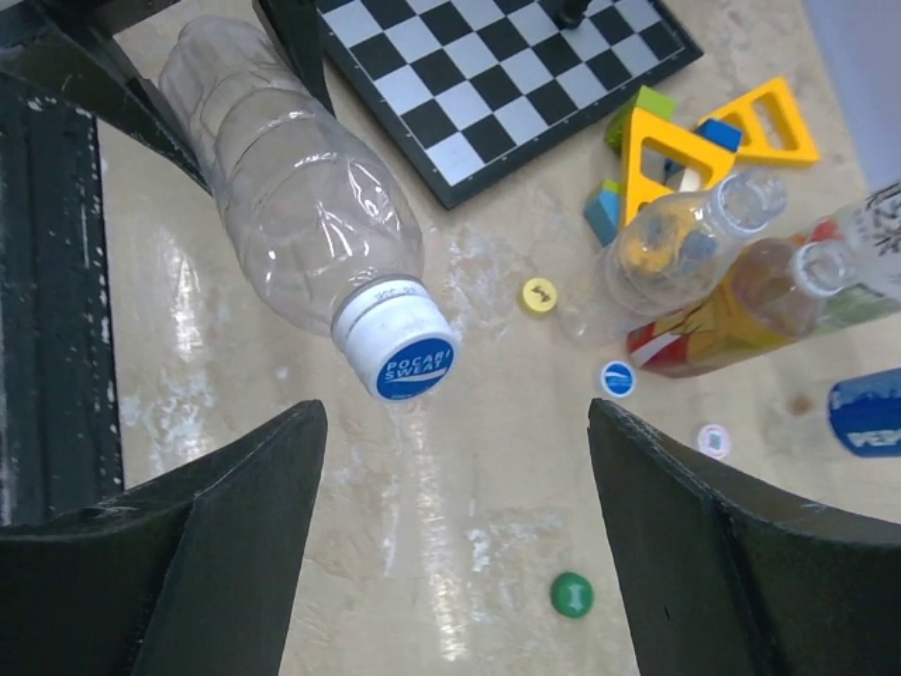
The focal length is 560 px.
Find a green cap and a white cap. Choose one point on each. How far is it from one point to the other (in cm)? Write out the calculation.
Green cap: pixel (570, 590), depth ~ 39.3 cm
White cap: pixel (392, 334), depth ~ 14.7 cm
Difference in the image plane ~ 20.2 cm
Depth difference = 39.3 - 14.7 = 24.6 cm
Total distance = sqrt(difference in the image plane**2 + depth difference**2) = sqrt(20.2**2 + 24.6**2) = 31.8 cm
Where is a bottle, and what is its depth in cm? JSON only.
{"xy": [317, 217], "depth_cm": 16.2}
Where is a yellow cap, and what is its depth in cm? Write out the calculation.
Pixel: (539, 295)
Edge pixels: (526, 283), (552, 309)
Span in the image = sqrt((552 - 526)**2 + (309 - 283)**2) = 37 px
Real span ~ 2.9 cm
Distance from the camera = focal length * real span / span in the image = 560 * 2.9 / 37 = 43.9 cm
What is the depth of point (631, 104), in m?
0.450
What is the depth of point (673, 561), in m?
0.091
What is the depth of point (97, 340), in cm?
37.1
